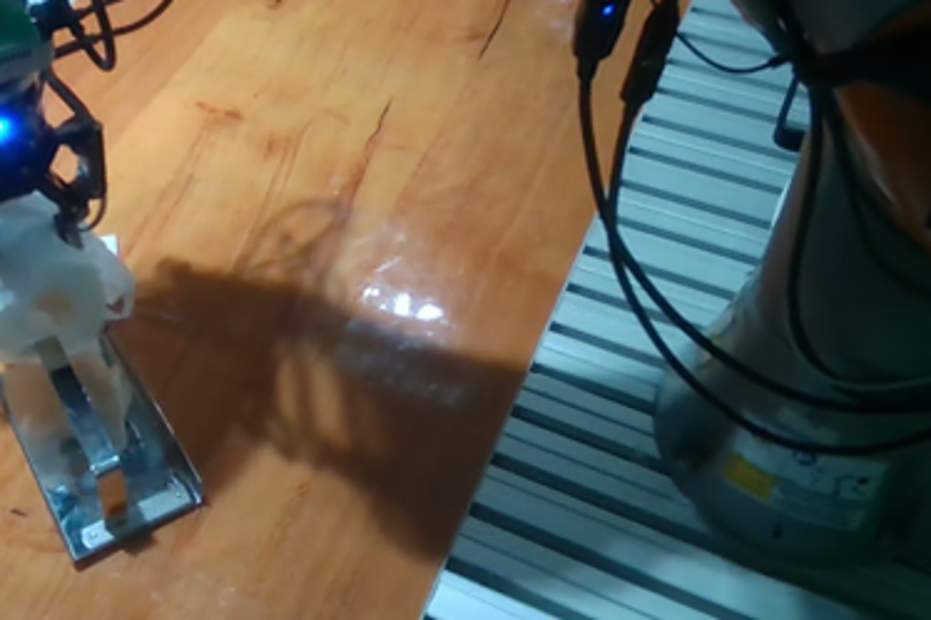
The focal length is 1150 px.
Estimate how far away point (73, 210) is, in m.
0.812
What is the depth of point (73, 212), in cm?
81.3
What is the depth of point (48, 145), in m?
0.770
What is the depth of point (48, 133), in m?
0.767
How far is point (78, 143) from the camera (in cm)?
78.8
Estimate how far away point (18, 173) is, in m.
0.762
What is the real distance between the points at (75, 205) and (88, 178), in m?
0.024
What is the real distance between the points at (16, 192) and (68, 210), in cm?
4.3
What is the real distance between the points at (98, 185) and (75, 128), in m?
0.046
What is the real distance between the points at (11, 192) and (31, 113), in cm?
7.5
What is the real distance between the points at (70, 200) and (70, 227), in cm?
2.6
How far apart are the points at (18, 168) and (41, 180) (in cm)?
2.1
